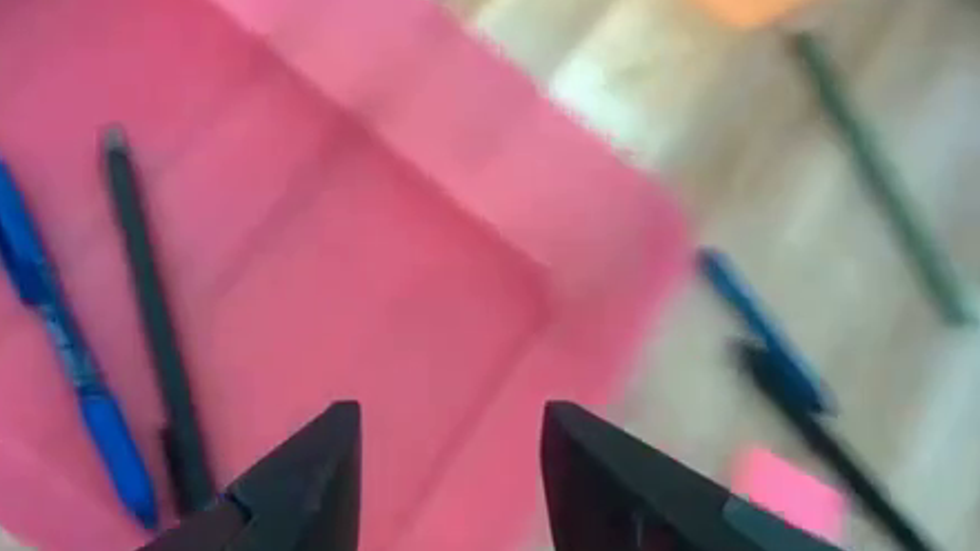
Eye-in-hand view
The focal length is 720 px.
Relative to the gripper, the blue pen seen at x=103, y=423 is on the left.
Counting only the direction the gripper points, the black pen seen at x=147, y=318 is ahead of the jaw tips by 4.9 inches.
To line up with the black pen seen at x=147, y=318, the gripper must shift left.
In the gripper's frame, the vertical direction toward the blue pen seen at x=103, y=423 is down.
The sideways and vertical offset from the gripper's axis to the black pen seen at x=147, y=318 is 3.7 inches to the left and 1.1 inches down.
